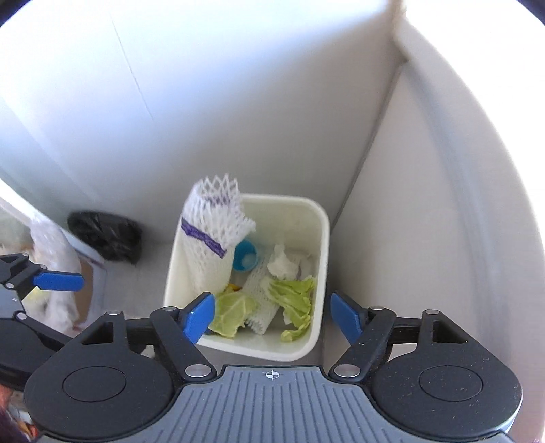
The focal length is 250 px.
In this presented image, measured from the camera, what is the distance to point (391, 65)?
23.9 cm

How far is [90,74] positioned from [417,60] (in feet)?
1.357

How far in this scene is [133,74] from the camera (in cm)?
26.2

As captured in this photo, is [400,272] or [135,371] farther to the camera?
[400,272]

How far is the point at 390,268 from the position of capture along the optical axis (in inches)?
11.15

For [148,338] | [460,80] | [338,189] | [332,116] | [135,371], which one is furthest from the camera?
[338,189]

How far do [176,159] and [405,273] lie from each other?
1.371ft

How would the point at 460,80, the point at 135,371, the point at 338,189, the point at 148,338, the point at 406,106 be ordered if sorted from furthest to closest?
the point at 338,189 → the point at 406,106 → the point at 460,80 → the point at 148,338 → the point at 135,371

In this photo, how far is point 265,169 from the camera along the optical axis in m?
0.459

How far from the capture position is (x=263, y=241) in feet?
1.749

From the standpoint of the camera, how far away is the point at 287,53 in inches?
9.73

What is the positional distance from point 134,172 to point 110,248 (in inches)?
16.09

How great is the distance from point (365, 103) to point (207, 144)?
0.262m

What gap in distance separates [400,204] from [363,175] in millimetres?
147

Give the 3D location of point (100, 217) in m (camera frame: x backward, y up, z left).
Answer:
(-0.651, 0.053, 0.537)

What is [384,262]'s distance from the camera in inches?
11.95

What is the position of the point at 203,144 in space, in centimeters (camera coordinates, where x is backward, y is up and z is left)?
(-40.2, 15.4, 12.2)

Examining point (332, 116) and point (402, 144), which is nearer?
point (402, 144)

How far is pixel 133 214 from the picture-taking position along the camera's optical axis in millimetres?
646

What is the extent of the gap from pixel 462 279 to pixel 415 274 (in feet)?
0.249

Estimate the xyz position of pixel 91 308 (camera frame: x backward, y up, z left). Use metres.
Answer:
(-0.688, -0.255, 0.636)

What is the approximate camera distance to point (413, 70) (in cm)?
19.5

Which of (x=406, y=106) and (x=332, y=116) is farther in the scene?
(x=332, y=116)
